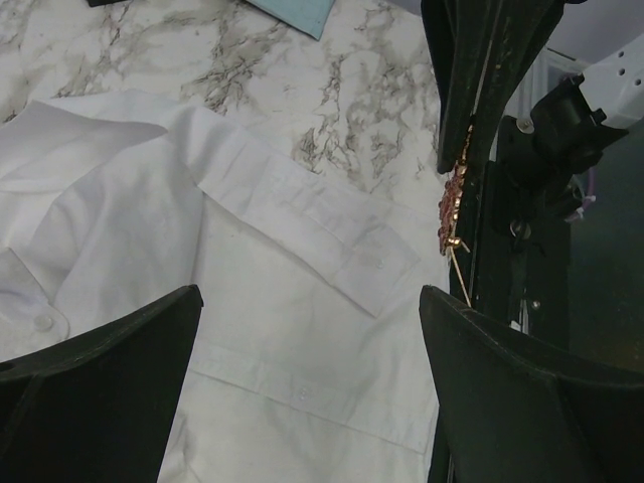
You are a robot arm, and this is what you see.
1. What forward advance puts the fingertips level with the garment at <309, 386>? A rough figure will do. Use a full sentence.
For the fingertips to be even with the garment at <309, 386>, the arm must advance 6 centimeters.
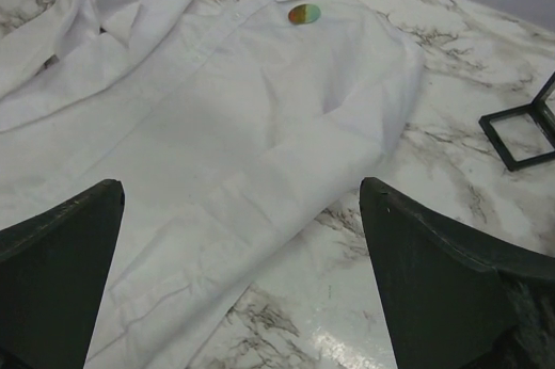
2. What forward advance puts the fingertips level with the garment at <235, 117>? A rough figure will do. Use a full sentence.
For the fingertips to be even with the garment at <235, 117>, the arm must advance 25 centimeters.
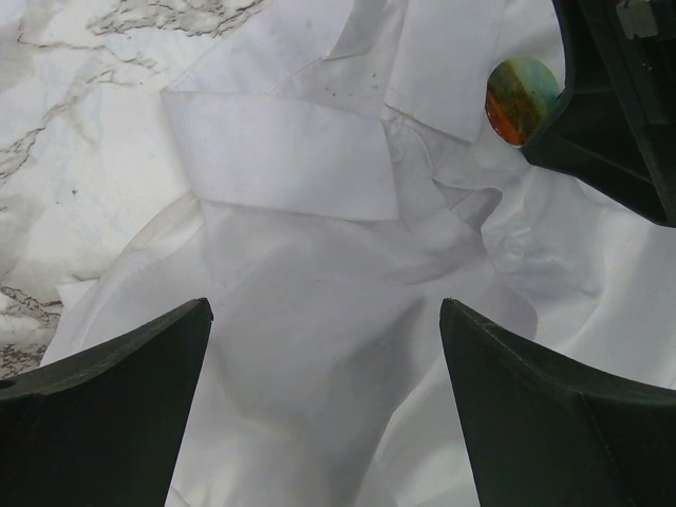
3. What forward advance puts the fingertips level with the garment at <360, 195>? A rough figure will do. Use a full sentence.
For the fingertips to be even with the garment at <360, 195>, the arm must advance 7 centimeters.
